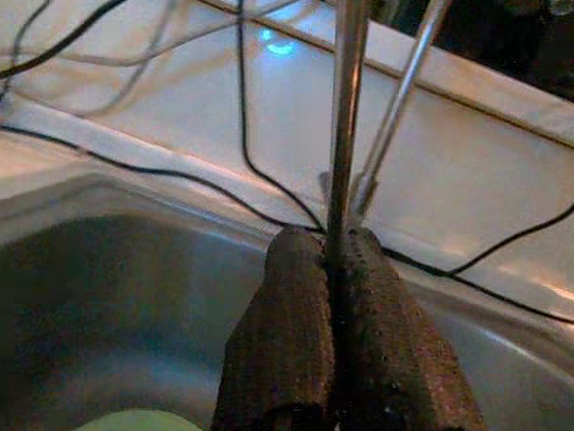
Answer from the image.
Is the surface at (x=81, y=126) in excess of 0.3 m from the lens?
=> yep
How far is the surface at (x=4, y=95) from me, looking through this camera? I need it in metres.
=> 0.469 m
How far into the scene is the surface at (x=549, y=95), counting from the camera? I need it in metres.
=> 0.448 m
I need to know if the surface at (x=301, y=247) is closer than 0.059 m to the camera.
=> nope
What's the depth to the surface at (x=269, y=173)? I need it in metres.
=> 0.502 m
